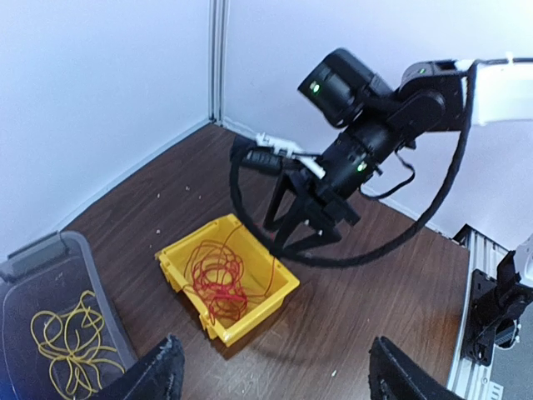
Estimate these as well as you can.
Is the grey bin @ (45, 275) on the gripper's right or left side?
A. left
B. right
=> A. left
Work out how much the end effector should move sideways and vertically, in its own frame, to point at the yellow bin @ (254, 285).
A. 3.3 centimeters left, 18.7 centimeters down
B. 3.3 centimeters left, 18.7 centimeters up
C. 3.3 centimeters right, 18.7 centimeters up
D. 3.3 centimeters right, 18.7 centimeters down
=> A. 3.3 centimeters left, 18.7 centimeters down
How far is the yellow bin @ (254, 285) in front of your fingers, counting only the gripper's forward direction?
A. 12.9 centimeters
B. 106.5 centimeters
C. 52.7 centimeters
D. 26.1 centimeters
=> D. 26.1 centimeters
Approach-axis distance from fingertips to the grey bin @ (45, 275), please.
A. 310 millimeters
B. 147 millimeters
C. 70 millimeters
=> B. 147 millimeters
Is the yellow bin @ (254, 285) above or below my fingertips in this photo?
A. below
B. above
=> B. above
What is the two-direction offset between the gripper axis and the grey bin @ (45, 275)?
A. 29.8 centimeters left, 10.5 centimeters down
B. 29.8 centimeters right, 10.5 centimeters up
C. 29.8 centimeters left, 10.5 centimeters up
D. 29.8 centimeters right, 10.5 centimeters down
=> A. 29.8 centimeters left, 10.5 centimeters down
